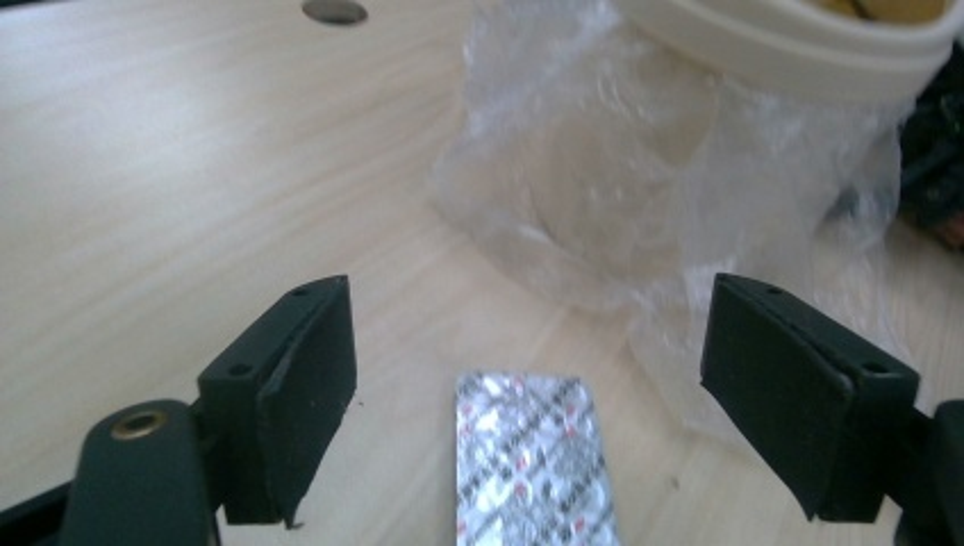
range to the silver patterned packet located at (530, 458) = 18.2 cm
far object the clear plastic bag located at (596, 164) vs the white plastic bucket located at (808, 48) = The clear plastic bag
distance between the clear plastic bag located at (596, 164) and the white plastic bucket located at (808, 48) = 8.0 cm
